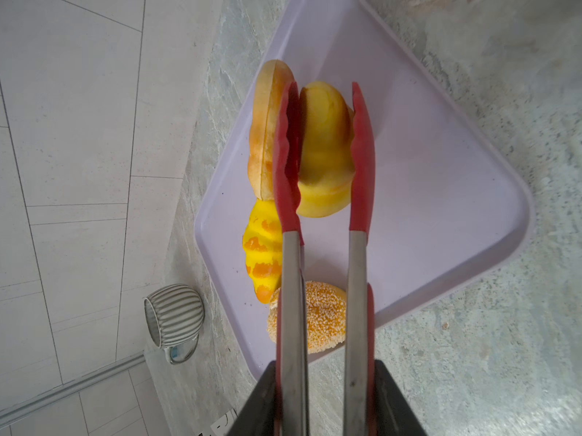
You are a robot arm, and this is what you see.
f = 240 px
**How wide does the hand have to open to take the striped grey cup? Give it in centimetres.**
11.0

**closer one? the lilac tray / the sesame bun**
lilac tray

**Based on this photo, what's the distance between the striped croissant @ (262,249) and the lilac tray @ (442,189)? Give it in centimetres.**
17.7

